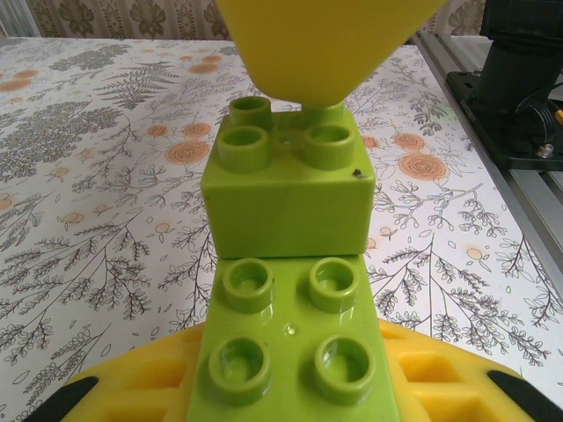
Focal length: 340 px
What depth would a depth sensor at the camera report for the spot at (541,343)? Report lengths in mm.
Answer: 167
Is the spot at (478,112) set back farther from the camera than the spot at (113,81)? Yes or no?
Answer: no
Determine whether the spot at (509,106) or the spot at (407,349) is closer to the camera.
Answer: spot at (407,349)
Please tell me the depth of the spot at (404,142) as seen from the camera. Report lengths in mm.
Answer: 313
